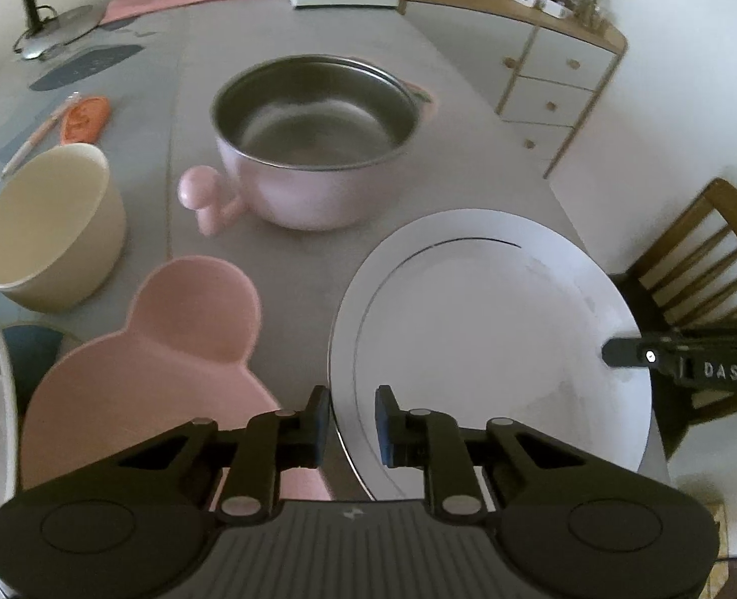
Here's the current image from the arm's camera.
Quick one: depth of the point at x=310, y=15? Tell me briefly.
The depth is 16.6 inches.
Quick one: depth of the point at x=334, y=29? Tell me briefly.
The depth is 15.8 inches.
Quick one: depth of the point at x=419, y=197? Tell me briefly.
The depth is 10.8 inches.
